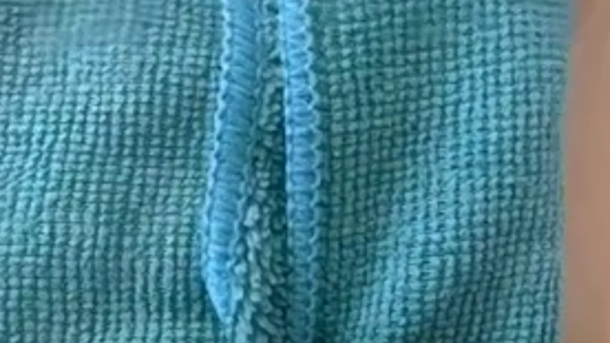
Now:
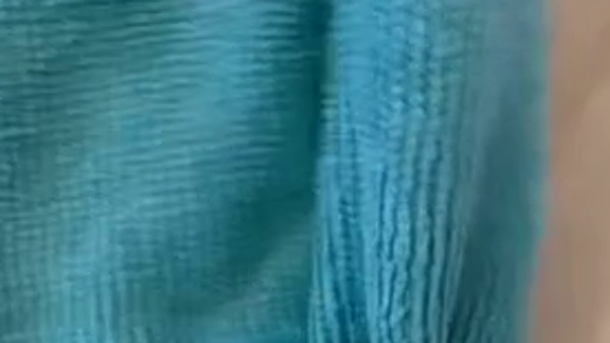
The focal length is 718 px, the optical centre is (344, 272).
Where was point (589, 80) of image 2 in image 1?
out of view
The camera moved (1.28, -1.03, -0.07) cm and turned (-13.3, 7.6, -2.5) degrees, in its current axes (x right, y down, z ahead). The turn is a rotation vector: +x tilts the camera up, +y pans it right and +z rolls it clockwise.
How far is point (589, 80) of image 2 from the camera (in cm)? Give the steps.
Same point in image 1: out of view, so can't triangulate
Estimated depth ~ 12.7 cm
